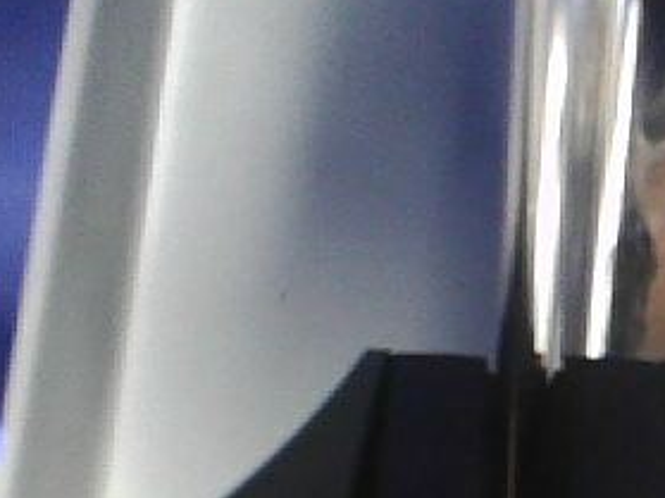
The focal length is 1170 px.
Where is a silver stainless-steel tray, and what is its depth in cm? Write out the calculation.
Position in the image: (275, 158)
Opposite edges: (55, 119), (501, 181)
Span in pixels = √((501 - 55)² + (181 - 119)²) = 450 px
Actual span ≈ 6.7 cm
Depth = focal length × actual span / span in pixels = 1170 × 6.7 / 450 = 17.4 cm
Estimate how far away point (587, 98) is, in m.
0.171
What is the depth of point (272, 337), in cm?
18.4
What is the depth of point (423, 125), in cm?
18.8
